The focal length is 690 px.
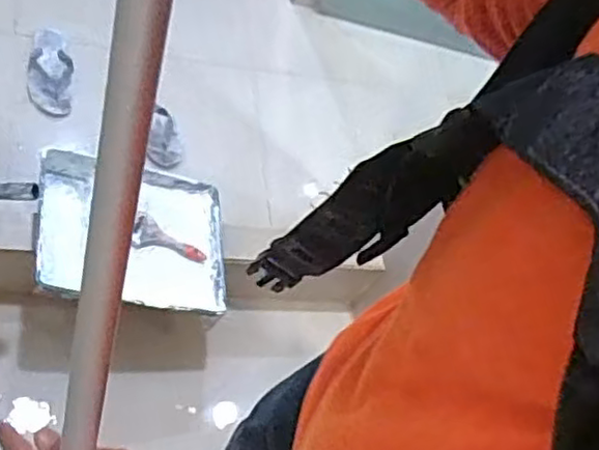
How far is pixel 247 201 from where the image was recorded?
1.735 metres

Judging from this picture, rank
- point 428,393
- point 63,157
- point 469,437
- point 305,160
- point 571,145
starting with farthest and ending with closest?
point 305,160 → point 63,157 → point 428,393 → point 469,437 → point 571,145

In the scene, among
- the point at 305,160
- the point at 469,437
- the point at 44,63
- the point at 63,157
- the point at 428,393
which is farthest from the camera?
the point at 305,160

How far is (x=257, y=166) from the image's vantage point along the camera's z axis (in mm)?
1822

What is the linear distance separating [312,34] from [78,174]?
0.948m

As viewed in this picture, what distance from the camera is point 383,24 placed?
6.727 ft

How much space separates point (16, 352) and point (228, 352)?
453 mm

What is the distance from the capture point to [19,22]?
5.233ft

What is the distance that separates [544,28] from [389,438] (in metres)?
0.195

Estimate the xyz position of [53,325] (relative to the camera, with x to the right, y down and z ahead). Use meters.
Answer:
(-0.484, 0.195, 1.290)

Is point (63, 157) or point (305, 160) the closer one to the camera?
point (63, 157)

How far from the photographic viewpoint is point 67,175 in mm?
1266

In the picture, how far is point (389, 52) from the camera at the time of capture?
2.025 m

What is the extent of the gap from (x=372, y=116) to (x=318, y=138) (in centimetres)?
16.3

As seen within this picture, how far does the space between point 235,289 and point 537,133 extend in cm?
120.5

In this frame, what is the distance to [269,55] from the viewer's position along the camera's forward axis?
1.955 metres

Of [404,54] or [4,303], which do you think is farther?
[404,54]

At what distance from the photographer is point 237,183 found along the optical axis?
1761 mm

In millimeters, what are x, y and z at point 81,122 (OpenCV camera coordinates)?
(-490, -229, 1522)

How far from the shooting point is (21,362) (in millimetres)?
1214

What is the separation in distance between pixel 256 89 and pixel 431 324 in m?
1.639

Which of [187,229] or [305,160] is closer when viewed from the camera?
[187,229]

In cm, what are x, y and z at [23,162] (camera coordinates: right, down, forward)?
(-59.6, -13.7, 143.7)
